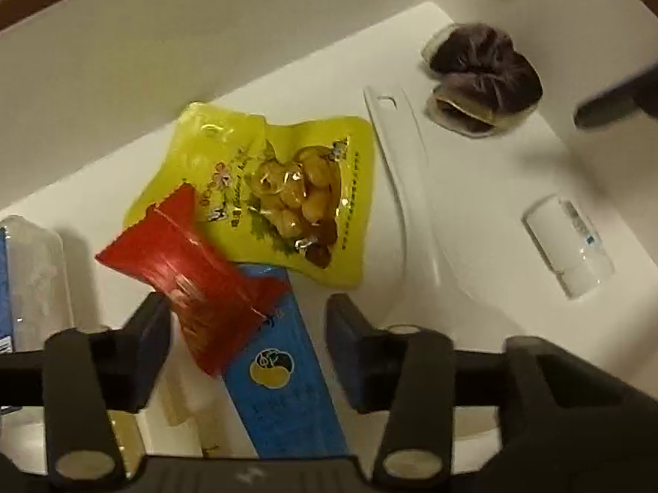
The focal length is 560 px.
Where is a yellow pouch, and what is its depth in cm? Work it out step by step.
Location: (285, 194)
Edges: (153, 178), (370, 204)
Apparent size = sqrt((370 - 153)^2 + (204 - 178)^2) = 219 px
True size ≈ 10.3 cm
Depth = focal length * true size / apparent size = 560 * 10.3 / 219 = 26.3 cm
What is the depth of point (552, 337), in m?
0.222
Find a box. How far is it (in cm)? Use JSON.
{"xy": [281, 1], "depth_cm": 25.7}
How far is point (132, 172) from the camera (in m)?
0.276
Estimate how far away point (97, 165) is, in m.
0.279
